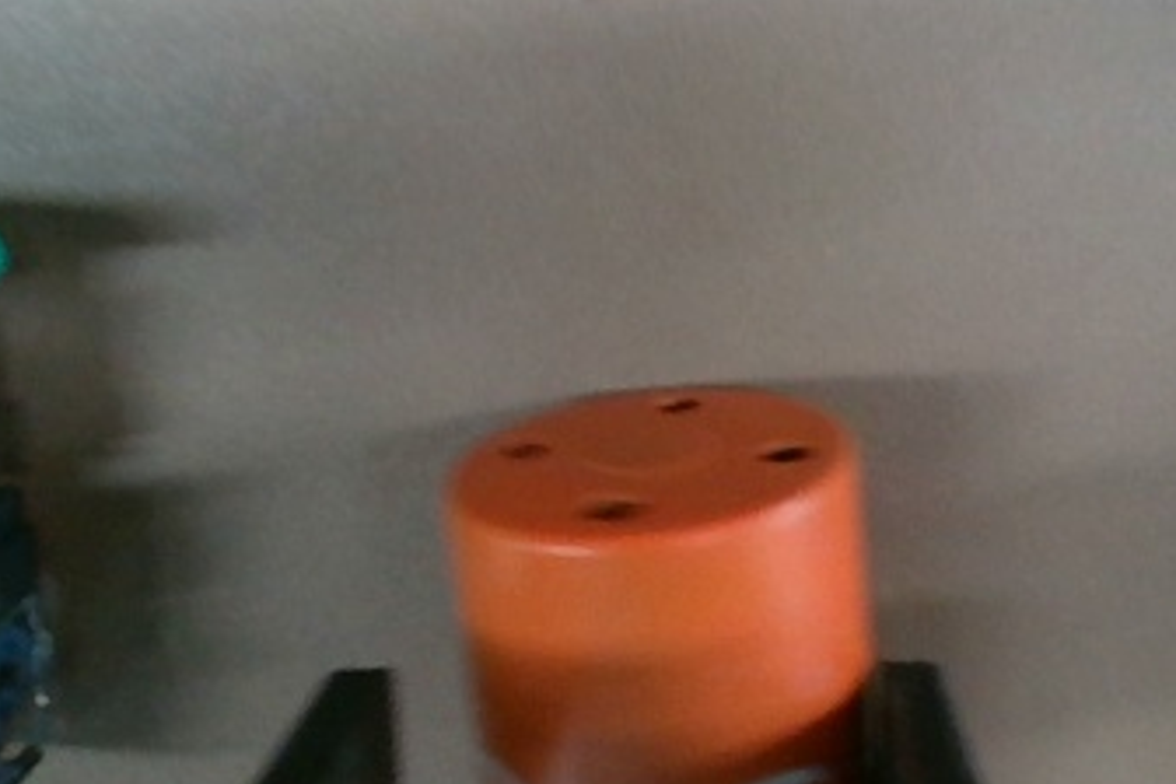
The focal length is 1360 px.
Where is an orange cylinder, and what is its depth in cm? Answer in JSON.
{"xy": [659, 547], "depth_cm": 13.1}
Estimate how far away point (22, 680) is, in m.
0.175
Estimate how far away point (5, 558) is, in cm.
17.1
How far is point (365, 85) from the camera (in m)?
0.163
